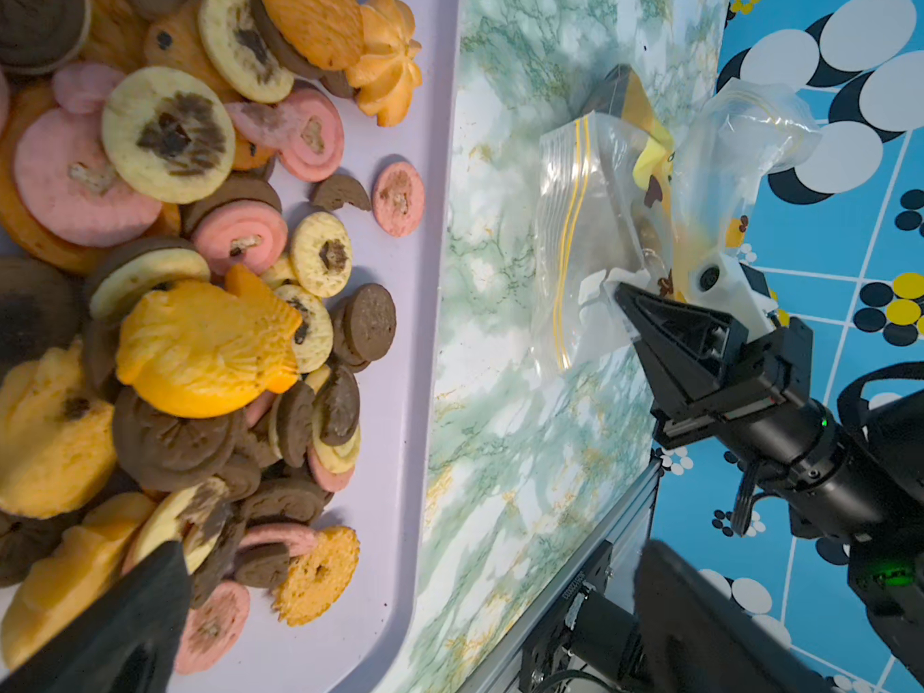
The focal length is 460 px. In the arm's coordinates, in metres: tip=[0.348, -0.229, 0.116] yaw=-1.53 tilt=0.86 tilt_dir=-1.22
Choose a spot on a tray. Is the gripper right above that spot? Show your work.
Tray: at (301, 690)
Going straight down, the gripper lands at: (234, 445)
Error right in the image ≈ 0.039 m
Error up in the image ≈ -0.155 m
Image right, in the arm's axes = (cos(yaw), sin(yaw)) = (cos(-1.53), sin(-1.53)) = (0.041, -0.999)
Image up, in the arm's axes = (-sin(yaw), cos(yaw)) = (0.999, 0.041)
Move = error right × image right + error up × image up = 0.039 × (0.041, -0.999) + (-0.155) × (0.999, 0.041) = (-0.153, -0.045) m
Target = tip + move = (0.348, -0.229) + (-0.153, -0.045) = (0.195, -0.274) m
Length of the move = √((-0.153)² + (-0.045)²) = 0.159 m
Lined up (within 0.02 m)? 0.159 ≥ 0.02, so no
